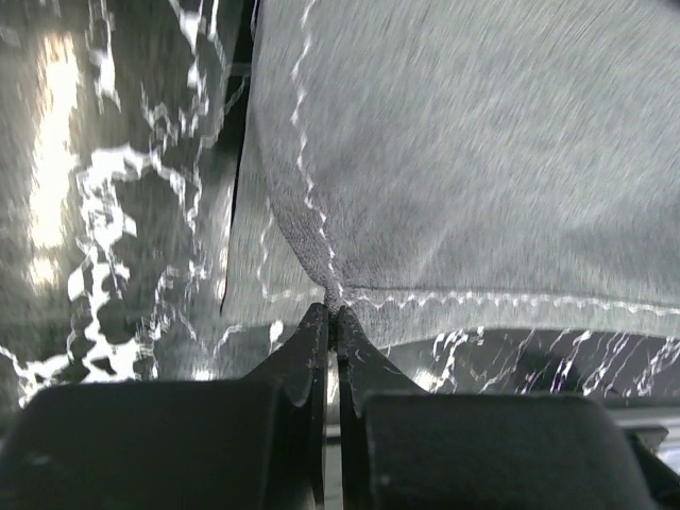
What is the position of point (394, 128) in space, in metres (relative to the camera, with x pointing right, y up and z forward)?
(0.030, 0.074, 0.234)

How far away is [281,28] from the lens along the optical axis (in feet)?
0.641

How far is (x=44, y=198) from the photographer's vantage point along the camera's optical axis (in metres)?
0.191

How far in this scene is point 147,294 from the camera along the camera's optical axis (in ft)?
0.751

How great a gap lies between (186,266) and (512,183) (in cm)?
21.9

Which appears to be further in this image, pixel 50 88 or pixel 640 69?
pixel 640 69

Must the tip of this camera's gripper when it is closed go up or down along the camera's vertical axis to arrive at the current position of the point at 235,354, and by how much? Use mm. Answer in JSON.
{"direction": "down", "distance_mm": 42}

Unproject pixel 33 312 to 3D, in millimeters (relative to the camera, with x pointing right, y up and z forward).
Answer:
(-159, -28, 211)

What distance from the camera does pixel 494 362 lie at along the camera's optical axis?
0.372 m

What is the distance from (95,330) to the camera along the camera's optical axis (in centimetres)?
22.7

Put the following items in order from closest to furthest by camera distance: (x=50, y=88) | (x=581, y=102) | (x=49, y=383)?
(x=50, y=88) < (x=49, y=383) < (x=581, y=102)

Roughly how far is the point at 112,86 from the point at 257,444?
198 mm

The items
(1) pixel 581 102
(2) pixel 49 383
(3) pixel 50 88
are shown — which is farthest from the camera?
(1) pixel 581 102

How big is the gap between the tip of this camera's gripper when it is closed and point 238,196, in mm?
106

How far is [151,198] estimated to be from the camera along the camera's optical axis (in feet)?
0.682

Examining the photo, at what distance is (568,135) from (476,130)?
0.270 feet

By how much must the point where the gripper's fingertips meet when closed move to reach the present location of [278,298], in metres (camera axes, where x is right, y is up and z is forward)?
(-0.037, -0.005, 0.112)

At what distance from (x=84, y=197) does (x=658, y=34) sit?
0.364 m

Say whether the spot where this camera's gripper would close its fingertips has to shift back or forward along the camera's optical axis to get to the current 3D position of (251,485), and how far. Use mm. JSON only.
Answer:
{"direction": "back", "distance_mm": 116}

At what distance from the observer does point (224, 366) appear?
0.268m

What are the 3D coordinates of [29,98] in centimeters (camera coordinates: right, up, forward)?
(-13.2, 6.8, 17.3)

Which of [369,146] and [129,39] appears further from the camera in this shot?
[369,146]

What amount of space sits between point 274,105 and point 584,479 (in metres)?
0.209

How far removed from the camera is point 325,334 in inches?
4.38

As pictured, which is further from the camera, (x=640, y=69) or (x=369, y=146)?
(x=640, y=69)

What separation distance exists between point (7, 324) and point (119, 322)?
0.166ft

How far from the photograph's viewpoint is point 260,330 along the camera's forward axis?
0.267 metres
